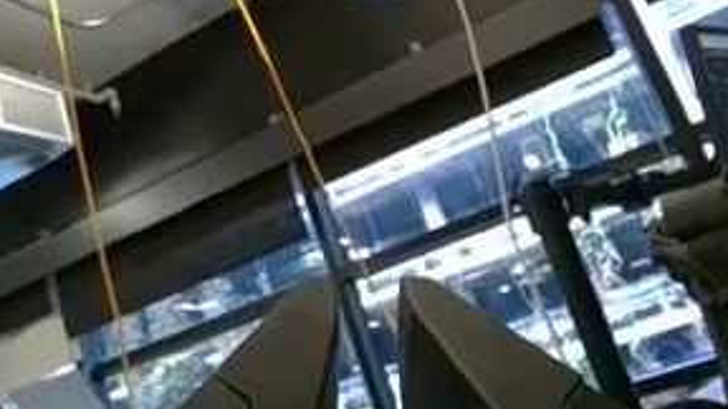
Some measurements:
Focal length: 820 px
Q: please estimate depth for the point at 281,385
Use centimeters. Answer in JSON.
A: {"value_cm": 7.3}
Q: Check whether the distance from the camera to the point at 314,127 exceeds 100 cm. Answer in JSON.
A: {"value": true}
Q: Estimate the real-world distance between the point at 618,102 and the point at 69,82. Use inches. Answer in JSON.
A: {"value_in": 93.9}
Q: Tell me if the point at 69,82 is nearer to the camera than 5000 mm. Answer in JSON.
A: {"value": true}
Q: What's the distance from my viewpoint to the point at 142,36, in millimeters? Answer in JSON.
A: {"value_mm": 3521}
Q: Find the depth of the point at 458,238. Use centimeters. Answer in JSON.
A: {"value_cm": 356.9}
